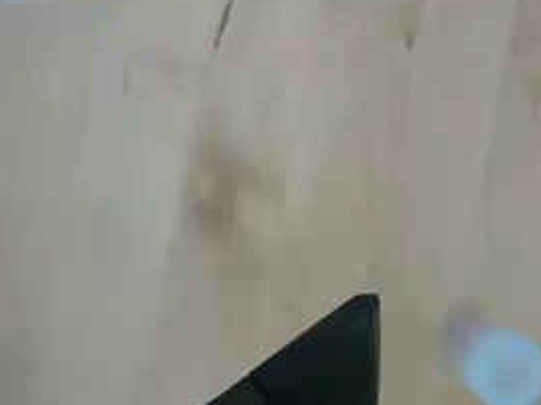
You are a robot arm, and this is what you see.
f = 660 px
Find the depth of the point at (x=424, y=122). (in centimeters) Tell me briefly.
The point at (x=424, y=122) has a depth from the camera of 31.8 cm.
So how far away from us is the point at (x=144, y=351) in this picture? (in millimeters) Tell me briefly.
Relative to the camera, the point at (x=144, y=351) sits at a depth of 321 mm.
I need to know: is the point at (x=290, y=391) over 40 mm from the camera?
Yep
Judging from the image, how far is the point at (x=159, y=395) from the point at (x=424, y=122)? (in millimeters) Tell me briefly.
The straight-line distance between the point at (x=159, y=395) and the point at (x=424, y=122) is 180 mm.
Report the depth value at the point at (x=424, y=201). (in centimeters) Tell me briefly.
In camera coordinates, the point at (x=424, y=201) has a depth of 31.7 cm.
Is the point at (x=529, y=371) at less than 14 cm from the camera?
Nope
